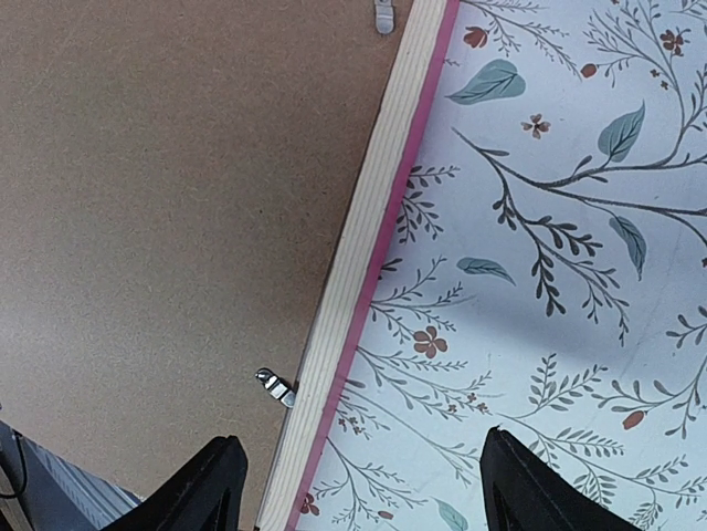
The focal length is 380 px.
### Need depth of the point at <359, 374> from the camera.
about 0.169 m

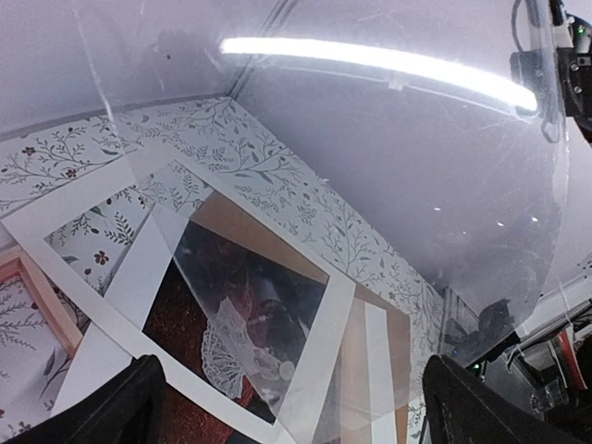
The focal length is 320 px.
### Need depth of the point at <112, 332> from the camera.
about 0.249 m

